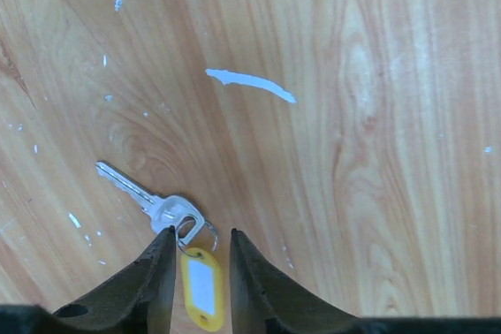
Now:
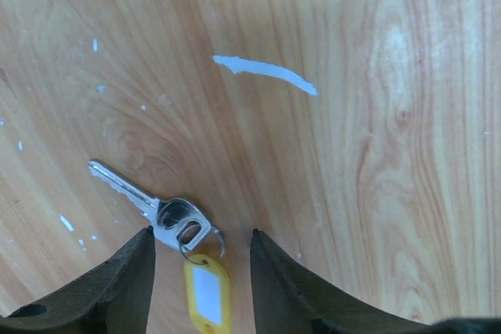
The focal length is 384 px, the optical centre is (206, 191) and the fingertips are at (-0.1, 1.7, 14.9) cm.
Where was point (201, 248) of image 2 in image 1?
[195, 242]
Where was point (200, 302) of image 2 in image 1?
[195, 294]
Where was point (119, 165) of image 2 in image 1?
[123, 166]
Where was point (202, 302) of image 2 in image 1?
[197, 294]
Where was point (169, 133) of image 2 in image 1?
[167, 137]
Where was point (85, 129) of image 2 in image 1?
[93, 133]
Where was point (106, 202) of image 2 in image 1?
[111, 200]
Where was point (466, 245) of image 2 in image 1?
[432, 236]
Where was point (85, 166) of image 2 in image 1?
[93, 167]
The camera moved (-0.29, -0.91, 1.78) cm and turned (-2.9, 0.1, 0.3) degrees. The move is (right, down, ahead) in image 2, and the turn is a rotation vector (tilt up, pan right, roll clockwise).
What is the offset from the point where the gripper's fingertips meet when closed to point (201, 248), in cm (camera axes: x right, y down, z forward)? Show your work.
In image 1: (195, 242)
Lens distortion: small
Corrected for the turn = (195, 242) rotated by (2.9, -0.1, -0.3) degrees = (195, 222)
Disparity in y = 222 − 248 = -26 px
Pixels from centre = 222 − 191 = 31 px
Depth = (focal length × move down − pixels from centre × move ahead) ÷ disparity = (384 × (-0.91) − 31 × 1.78) ÷ (-26) = (-349.44 − 55.18) ÷ (-26) = -404.62 ÷ (-26) = 15.6 cm
Right of the camera = (x − centre x) × depth ÷ focal length = (201 − 206) × 15.6 ÷ 384 = -0.2 cm
Down from the camera = (y − centre y) × depth ÷ focal length = (248 − 191) × 15.6 ÷ 384 = 2.3 cm
From the fingertips = (right, down, depth) − fingertips = (-0.2, 2.3, 15.6) − (-0.1, 1.7, 14.9) = (-0.1, 0.6, 0.7) cm
Between the fingers? yes
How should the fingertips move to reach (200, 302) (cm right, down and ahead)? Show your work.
In image 1: (195, 294)
Lens distortion: small
Corrected for the turn = (195, 294) rotated by (2.9, -0.1, -0.3) degrees = (195, 273)
Disparity in y = 273 − 302 = -29 px
Pixels from centre = 273 − 191 = 82 px
Depth = (focal length × move down − pixels from centre × move ahead) ÷ disparity = (384 × (-0.91) − 82 × 1.78) ÷ (-29) = (-349.44 − 145.96) ÷ (-29) = -495.4 ÷ (-29) = 17.1 cm
Right of the camera = (x − centre x) × depth ÷ focal length = (200 − 206) × 17.1 ÷ 384 = -0.3 cm
Down from the camera = (y − centre y) × depth ÷ focal length = (302 − 191) × 17.1 ÷ 384 = 4.9 cm
From the fingertips = (right, down, depth) − fingertips = (-0.3, 4.9, 17.1) − (-0.1, 1.7, 14.9) = (-0.2, 3.2, 2.2) cm
Between the fingers? no
